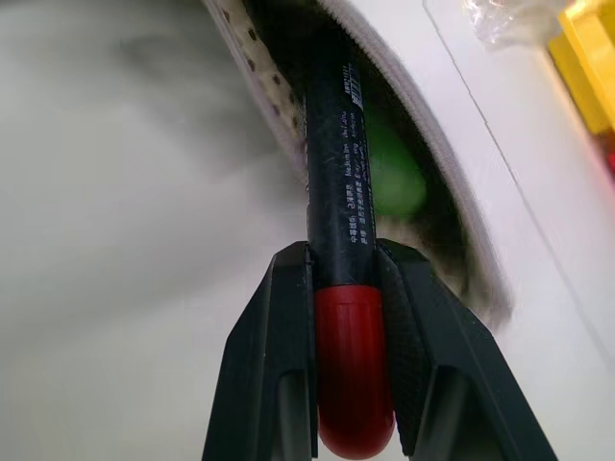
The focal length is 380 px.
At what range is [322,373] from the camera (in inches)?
2.96

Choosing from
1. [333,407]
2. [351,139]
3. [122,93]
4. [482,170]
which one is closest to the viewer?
[333,407]

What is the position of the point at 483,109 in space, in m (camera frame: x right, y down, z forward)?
(0.146, -0.097, 0.303)

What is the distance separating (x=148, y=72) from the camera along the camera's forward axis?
15.8cm

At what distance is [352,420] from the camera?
0.237ft

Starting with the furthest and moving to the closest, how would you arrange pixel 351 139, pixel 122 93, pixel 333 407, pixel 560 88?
pixel 560 88, pixel 122 93, pixel 351 139, pixel 333 407

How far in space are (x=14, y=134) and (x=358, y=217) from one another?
0.120 meters

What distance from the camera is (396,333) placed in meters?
0.073

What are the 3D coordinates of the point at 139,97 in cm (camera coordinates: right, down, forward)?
(-6.6, -5.4, 15.3)

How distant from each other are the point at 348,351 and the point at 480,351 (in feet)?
0.081

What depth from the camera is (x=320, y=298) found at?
0.270 feet

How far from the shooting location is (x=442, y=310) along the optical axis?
0.067 m

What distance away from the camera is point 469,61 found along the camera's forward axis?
1.036ft

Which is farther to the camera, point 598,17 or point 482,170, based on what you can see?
point 598,17

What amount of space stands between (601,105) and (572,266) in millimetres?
156

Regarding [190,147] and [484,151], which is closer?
[190,147]

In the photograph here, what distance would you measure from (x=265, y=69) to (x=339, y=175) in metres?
0.050

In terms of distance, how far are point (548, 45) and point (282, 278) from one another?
1.442 ft

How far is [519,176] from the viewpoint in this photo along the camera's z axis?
0.297m

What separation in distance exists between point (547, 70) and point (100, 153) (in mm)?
434

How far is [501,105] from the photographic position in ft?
1.051

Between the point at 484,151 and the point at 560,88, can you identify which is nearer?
the point at 484,151

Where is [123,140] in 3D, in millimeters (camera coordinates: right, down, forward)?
(-69, -35, 146)
